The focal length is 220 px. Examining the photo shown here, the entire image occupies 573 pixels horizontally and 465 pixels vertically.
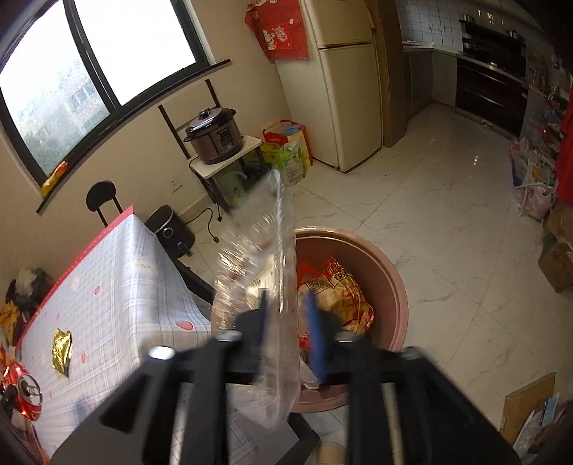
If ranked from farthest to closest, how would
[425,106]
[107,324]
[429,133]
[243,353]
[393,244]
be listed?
[425,106], [429,133], [393,244], [107,324], [243,353]

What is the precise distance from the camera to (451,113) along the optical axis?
1.722 m

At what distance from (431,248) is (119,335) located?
4.122 feet

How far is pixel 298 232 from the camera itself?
335 millimetres

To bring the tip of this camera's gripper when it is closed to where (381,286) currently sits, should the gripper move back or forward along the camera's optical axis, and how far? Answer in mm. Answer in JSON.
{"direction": "forward", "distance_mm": 153}

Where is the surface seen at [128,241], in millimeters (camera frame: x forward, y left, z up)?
(381, 330, -9)

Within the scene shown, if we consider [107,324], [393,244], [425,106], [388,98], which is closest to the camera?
[107,324]

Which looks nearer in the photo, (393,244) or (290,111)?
(393,244)

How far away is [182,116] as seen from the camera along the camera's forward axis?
3.670ft

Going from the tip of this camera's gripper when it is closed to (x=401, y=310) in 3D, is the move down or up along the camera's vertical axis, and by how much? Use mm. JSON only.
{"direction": "down", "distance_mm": 50}

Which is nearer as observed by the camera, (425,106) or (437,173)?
(437,173)

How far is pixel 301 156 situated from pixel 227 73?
785mm

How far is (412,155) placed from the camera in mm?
1422

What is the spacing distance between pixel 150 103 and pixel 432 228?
178.6 centimetres

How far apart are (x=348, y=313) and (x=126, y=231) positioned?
496mm

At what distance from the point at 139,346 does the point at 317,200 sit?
127.6 cm

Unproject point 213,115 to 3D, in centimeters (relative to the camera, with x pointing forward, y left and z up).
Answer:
(95.1, 36.4, 61.9)

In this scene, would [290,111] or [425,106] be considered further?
[425,106]

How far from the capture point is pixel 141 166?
1.128 meters

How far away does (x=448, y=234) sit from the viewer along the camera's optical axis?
97.9 cm

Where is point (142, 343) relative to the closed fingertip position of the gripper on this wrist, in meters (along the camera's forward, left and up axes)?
(0.080, 0.179, -0.095)

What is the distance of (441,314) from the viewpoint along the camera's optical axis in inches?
30.11

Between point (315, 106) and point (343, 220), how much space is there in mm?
730

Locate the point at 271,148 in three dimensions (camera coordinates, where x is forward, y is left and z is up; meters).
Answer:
(1.403, 0.095, 0.603)

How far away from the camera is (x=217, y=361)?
2.54 inches

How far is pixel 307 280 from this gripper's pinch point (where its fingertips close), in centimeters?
24.5

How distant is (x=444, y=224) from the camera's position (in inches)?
40.25
